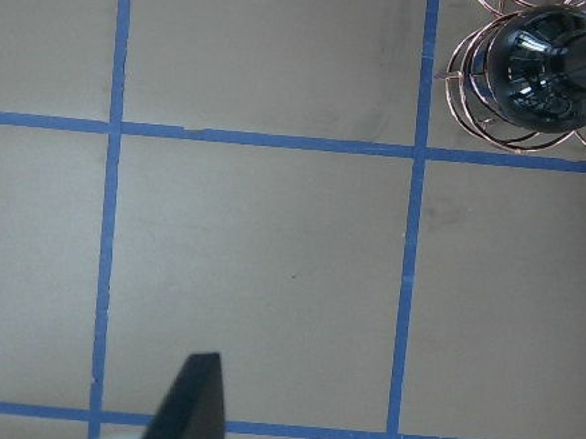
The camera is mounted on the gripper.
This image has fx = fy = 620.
sideways move to the bottle at pixel 550,70: right 83 mm
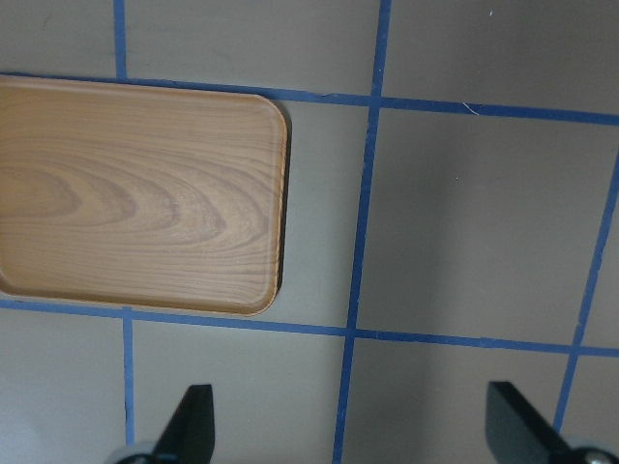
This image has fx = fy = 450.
sideways move to the tray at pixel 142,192: left 186 mm
